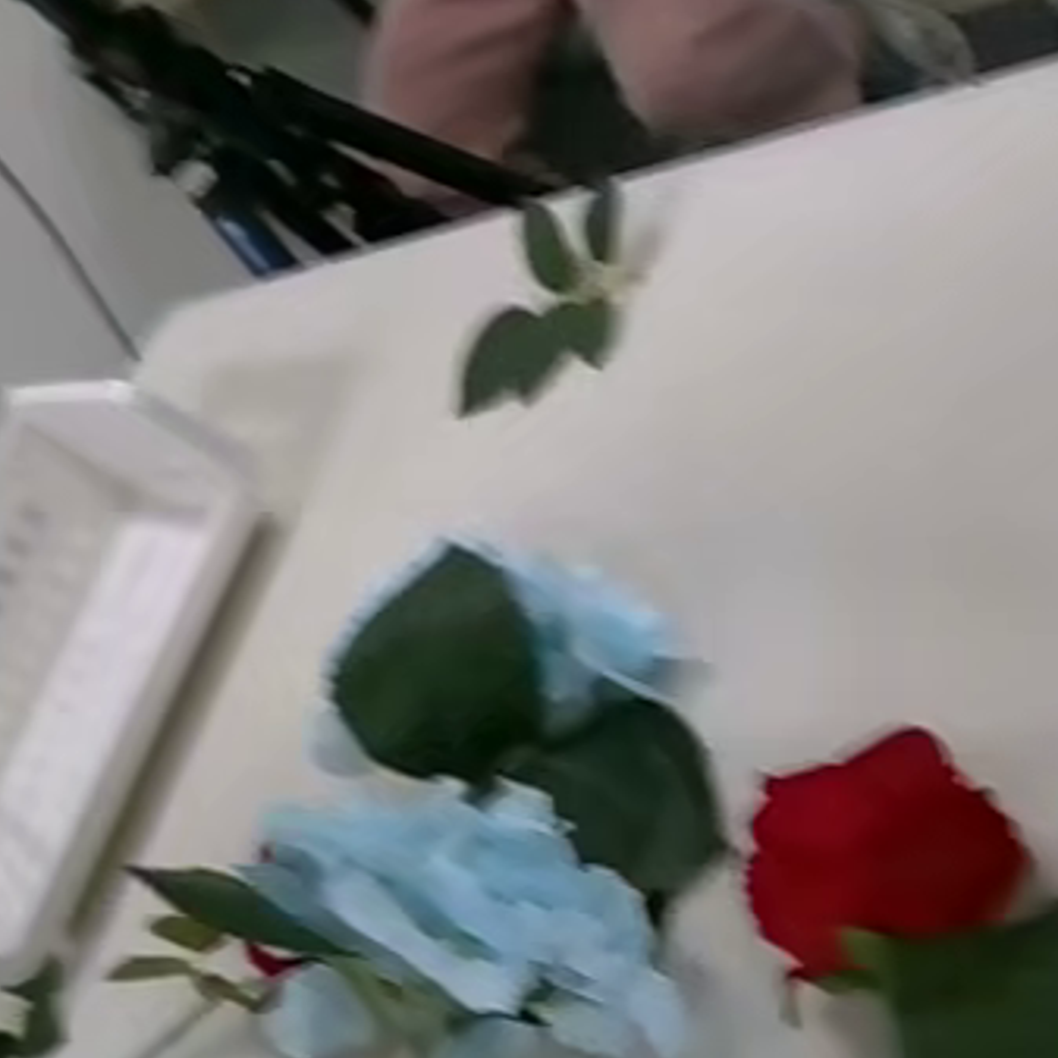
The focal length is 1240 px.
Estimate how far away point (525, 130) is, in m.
1.536
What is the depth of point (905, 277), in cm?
49.5
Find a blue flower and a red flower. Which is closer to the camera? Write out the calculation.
Blue flower: at (503, 912), depth: about 38.2 cm
Red flower: at (902, 833), depth: about 33.4 cm
Compare the depths: 33.4 < 38.2
Answer: red flower
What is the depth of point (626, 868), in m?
0.463
